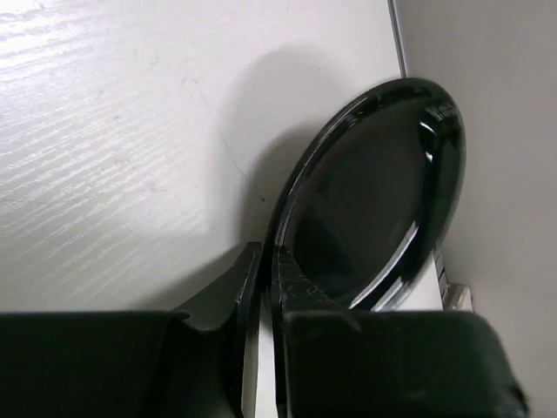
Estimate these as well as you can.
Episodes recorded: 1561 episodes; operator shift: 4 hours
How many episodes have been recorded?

1561 episodes have been recorded.

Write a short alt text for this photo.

A robot gripper holds a glossy black plate by its rim above a pale surface.

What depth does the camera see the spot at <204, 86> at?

0.124m

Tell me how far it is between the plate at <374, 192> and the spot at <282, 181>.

0.054m

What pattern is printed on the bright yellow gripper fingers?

The gripper fingers are black rather than bright yellow, and no printed pattern is visible on them.

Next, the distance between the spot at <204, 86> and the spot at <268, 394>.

0.139m

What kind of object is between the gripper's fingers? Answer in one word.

Plate

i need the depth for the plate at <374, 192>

0.181m

